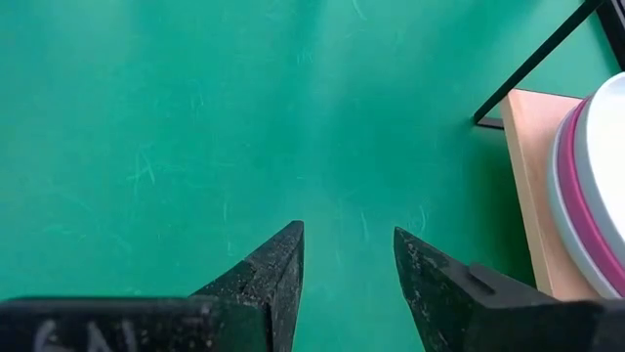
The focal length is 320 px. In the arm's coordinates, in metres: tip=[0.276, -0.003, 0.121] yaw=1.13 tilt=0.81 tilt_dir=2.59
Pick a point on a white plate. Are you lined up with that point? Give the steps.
White plate: at (582, 259)
Where the gripper would land, going straight down: (308, 281)
Offset right in the picture ~ 0.157 m
Offset up in the picture ~ 0.007 m
Picture right, in the arm's axes = (cos(yaw), sin(yaw)) = (cos(1.13), sin(1.13)) = (0.427, 0.904)
Picture up, in the arm's axes = (-sin(yaw), cos(yaw)) = (-0.904, 0.427)
Move = offset right * picture right + offset up * picture up = 0.157 * (0.427, 0.904) + 0.007 * (-0.904, 0.427) = (0.061, 0.145) m
Goal = tip + move = (0.276, -0.003) + (0.061, 0.145) = (0.337, 0.142) m
Length of the move = sqrt(0.061**2 + 0.145**2) = 0.157 m
Lined up (within 0.02 m)? 0.157 >= 0.02, so no
